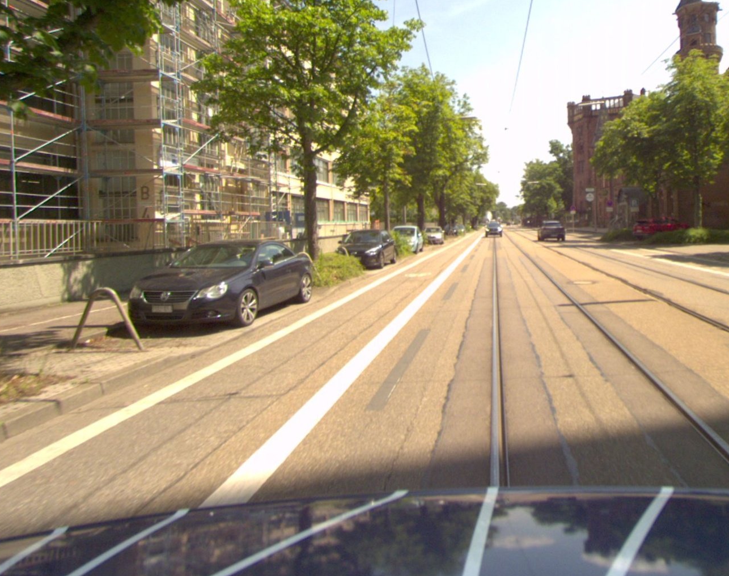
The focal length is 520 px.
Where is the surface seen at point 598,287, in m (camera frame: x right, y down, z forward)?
(5.58, 0.03, 11.47)

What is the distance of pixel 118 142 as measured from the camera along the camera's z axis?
82.3 ft

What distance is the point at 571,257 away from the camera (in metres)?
20.7

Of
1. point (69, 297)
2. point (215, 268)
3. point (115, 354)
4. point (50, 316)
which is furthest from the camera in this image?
point (69, 297)

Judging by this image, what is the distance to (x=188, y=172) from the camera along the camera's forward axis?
25640mm

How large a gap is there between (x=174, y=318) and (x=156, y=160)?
18312 millimetres

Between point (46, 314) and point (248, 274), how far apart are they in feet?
15.6

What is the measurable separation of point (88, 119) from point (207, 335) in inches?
775

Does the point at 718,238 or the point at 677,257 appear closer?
the point at 677,257

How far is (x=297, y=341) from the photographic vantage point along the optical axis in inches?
338

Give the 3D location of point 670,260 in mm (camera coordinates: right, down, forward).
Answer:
(11372, -908, 17171)

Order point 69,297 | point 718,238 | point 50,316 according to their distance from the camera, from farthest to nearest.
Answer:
point 718,238 → point 69,297 → point 50,316

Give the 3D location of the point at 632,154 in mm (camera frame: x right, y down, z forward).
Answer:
(15783, -7760, 27162)

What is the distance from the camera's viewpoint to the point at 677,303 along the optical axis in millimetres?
8675

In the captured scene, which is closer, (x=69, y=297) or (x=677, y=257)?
(x=69, y=297)

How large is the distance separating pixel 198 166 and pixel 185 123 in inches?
130

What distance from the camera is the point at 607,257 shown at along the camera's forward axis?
1944 centimetres

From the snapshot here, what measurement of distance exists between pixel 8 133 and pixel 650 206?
47419mm

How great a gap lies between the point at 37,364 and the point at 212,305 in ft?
6.93

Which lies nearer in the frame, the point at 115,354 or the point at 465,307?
the point at 115,354

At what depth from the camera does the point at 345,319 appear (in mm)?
10005

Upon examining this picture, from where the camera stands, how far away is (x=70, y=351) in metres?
8.79

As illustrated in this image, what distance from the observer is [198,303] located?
348 inches
